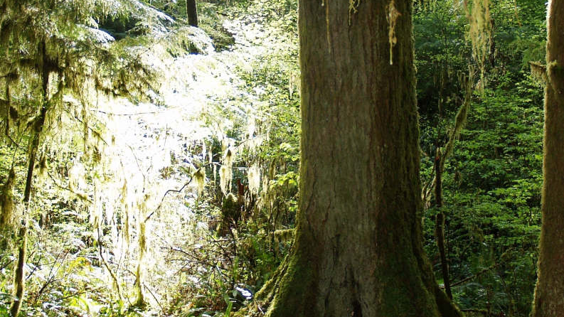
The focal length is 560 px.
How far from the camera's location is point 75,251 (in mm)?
8285

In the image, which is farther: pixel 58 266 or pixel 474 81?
pixel 474 81

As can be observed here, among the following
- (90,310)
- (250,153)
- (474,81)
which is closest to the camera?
(90,310)

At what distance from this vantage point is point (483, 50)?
2577 millimetres

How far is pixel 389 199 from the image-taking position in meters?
4.32

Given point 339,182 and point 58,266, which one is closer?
point 339,182

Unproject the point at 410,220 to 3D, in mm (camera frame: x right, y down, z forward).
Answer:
(983, 479, 4385)

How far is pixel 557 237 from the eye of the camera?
134 inches

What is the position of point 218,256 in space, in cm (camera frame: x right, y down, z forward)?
(-84, 130, 739)

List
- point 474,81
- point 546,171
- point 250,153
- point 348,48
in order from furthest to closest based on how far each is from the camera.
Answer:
1. point 474,81
2. point 250,153
3. point 348,48
4. point 546,171

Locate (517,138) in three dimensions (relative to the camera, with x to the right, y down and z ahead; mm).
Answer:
(3451, -302, 8418)

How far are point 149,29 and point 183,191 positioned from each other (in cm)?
254

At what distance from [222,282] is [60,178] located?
2720mm

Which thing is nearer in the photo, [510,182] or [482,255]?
[482,255]

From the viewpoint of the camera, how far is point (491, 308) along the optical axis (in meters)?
5.19

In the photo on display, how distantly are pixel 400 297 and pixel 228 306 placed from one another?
1760 millimetres

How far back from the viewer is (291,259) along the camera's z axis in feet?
14.9

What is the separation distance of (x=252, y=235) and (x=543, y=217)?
421 centimetres

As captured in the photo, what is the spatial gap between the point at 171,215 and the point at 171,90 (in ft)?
5.78

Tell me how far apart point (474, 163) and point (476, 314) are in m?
3.73

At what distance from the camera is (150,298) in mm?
6557

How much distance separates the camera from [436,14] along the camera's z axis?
11.9 m

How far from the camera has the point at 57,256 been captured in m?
7.33
